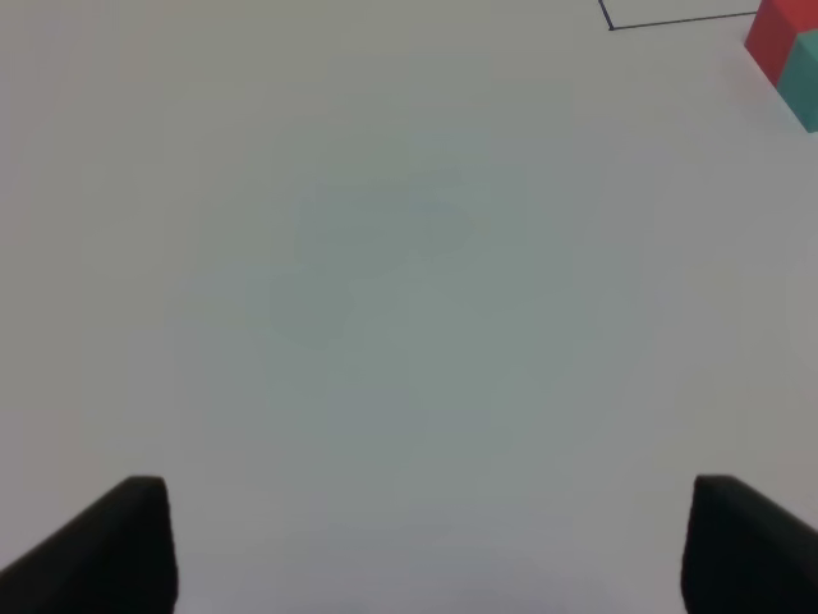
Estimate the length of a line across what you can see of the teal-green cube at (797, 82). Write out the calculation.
Physical size ≈ 4.5 cm
Opposite edges: (797, 35), (797, 118)
Apparent size = 118 − 35 = 83 px
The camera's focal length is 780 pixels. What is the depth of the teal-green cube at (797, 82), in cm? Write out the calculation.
Distance from the camera = focal length × physical size ÷ apparent size = 780 × 4.5 ÷ 83 = 42.3 cm
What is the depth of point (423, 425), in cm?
34.4
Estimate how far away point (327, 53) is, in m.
0.481
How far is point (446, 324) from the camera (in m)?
0.373
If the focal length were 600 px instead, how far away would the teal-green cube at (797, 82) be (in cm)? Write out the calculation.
Distance from the camera = focal length × physical size ÷ apparent size = 600 × 4.5 ÷ 83 = 32.5 cm
